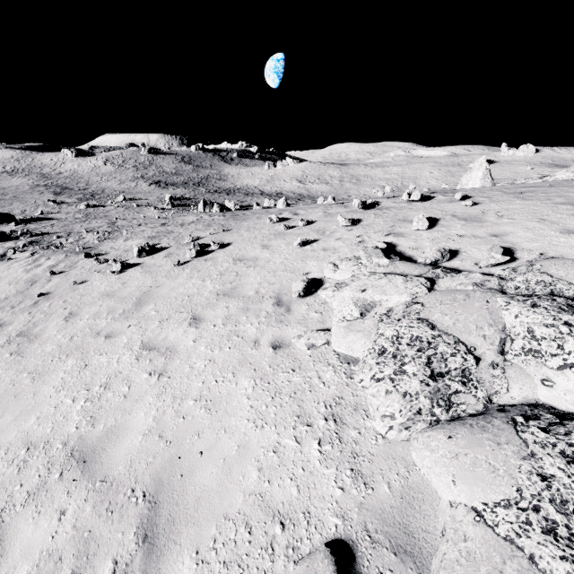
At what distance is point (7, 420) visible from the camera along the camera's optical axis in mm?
4961

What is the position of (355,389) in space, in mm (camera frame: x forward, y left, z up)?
(4035, -965, -1444)

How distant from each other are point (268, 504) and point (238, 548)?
0.45 metres

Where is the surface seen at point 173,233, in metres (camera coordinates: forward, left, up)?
(14.95, 5.91, 2.78)

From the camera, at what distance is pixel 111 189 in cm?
5828

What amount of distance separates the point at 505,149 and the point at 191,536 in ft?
303

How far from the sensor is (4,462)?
168 inches

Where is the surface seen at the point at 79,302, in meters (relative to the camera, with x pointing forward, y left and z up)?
(8.69, 6.28, -0.48)

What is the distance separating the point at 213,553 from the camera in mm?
2850

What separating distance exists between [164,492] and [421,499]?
9.50 feet

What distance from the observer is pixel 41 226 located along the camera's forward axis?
27.4 metres

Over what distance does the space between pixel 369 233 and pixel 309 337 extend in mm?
5115

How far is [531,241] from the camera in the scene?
6355mm

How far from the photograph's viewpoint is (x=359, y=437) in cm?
349

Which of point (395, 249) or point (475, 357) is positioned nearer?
point (475, 357)

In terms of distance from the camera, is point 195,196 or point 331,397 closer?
point 331,397

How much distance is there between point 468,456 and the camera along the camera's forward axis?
2828 millimetres

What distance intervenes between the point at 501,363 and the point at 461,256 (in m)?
3.45

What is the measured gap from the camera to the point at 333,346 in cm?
459

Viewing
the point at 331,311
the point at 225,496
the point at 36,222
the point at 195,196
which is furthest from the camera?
the point at 195,196

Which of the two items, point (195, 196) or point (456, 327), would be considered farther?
point (195, 196)

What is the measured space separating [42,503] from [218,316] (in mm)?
3845

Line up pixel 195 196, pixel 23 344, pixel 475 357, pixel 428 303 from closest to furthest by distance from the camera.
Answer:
1. pixel 475 357
2. pixel 428 303
3. pixel 23 344
4. pixel 195 196
